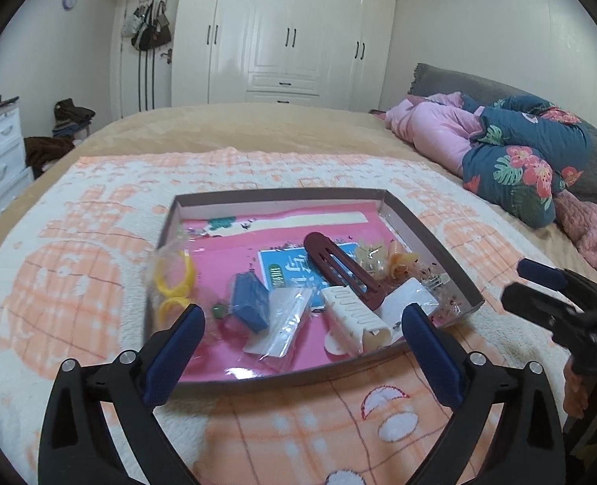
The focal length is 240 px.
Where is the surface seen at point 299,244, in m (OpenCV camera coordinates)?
(0.001, 0.002, 0.285)

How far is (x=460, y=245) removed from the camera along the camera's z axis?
329mm

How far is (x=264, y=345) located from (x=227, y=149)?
44.8cm

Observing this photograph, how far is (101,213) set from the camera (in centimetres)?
28.1

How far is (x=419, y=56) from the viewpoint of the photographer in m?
1.722

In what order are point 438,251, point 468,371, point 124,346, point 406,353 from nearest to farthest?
1. point 468,371
2. point 124,346
3. point 406,353
4. point 438,251

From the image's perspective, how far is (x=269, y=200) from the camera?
0.315m

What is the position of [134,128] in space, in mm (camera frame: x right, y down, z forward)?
(-683, -471, 756)

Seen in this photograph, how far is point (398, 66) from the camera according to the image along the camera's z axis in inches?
80.77

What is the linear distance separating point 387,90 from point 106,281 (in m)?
3.089

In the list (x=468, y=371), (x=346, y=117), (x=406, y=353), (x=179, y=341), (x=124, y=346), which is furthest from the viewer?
(x=346, y=117)

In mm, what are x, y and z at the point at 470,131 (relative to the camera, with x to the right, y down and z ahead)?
(615, -397, 645)

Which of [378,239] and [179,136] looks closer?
[378,239]

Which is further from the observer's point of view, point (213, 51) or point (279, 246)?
point (213, 51)

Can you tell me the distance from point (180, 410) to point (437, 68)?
2.465 m

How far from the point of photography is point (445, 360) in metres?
0.066

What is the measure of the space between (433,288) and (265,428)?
0.635ft

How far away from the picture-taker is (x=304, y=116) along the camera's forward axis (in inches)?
43.27

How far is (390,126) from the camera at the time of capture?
48.85 inches

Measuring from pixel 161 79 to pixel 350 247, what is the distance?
10.340 ft

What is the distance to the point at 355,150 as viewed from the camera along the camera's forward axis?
67.9 cm

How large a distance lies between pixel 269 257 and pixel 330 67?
273.7 cm

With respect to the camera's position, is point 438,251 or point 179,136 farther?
point 179,136
